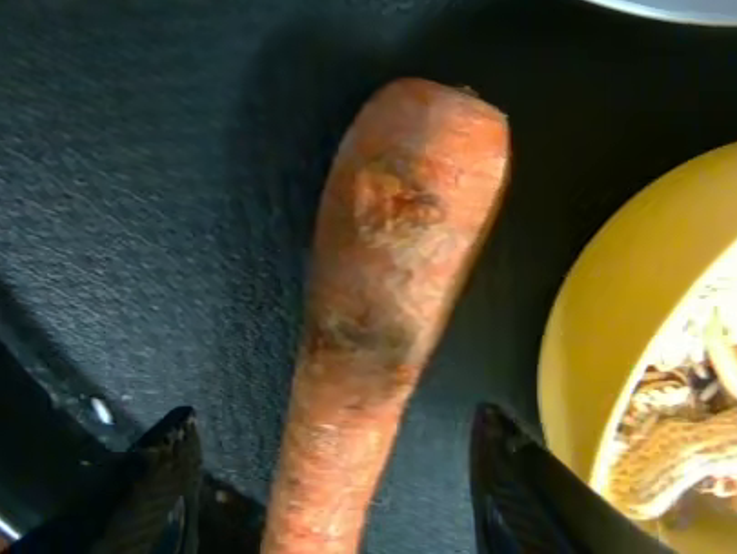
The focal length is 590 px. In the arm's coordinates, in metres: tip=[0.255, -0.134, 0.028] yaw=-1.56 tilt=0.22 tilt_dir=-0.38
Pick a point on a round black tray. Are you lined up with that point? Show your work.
Round black tray: pixel (30, 135)
Spot straight below the gripper: (329, 401)
Error right in the picture: about -0.057 m
Error up in the picture: about 0.044 m
Picture right, in the arm's axes = (cos(yaw), sin(yaw)) = (cos(-1.56), sin(-1.56)) = (0.011, -1.000)
Picture up, in the arm's axes = (-sin(yaw), cos(yaw)) = (1.000, 0.011)
Move = error right * picture right + error up * picture up = -0.057 * (0.011, -1.000) + 0.044 * (1.000, 0.011) = (0.043, 0.057) m
New position = tip + move = (0.255, -0.134) + (0.043, 0.057) = (0.298, -0.077) m
Distance to move = sqrt(0.043^2 + 0.057^2) = 0.071 m
Lined up (within 0.02 m)? 0.071 >= 0.02, so no
